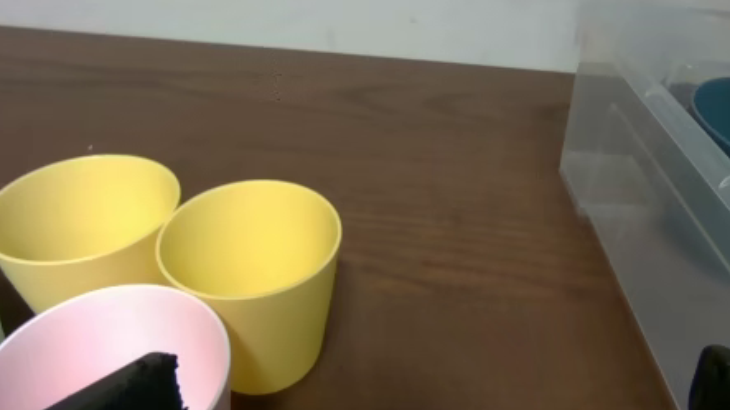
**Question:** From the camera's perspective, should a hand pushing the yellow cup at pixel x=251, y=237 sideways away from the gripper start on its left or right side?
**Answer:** right

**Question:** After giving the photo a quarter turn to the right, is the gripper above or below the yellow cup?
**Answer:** below

